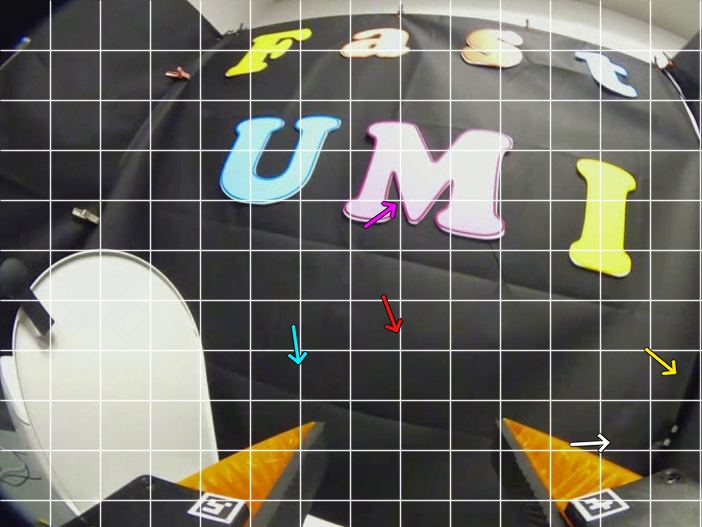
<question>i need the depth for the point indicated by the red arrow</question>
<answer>Somewhere near 66.9 cm.</answer>
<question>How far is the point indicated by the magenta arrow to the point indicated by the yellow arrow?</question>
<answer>That's roughly 81.0 cm.</answer>
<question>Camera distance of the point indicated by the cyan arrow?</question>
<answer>I'd say 70.1 cm.</answer>
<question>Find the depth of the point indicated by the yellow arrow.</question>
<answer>Somewhere near 45.4 cm.</answer>
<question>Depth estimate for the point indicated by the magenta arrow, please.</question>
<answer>I'd estimate 76.1 cm.</answer>
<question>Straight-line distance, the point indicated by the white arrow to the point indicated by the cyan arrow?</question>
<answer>My estimate is 71.6 cm.</answer>
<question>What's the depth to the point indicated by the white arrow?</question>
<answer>It's about 46.0 cm away.</answer>
